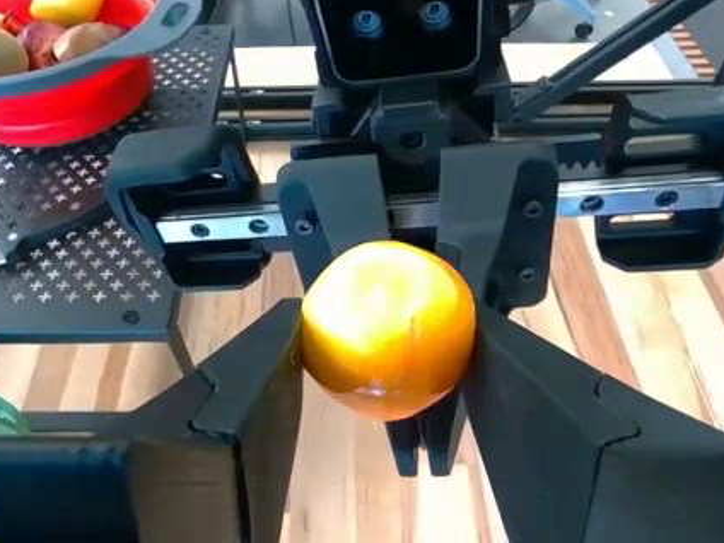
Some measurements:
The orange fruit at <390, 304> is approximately 2.9 cm in width.
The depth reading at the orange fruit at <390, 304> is 8.9 cm.
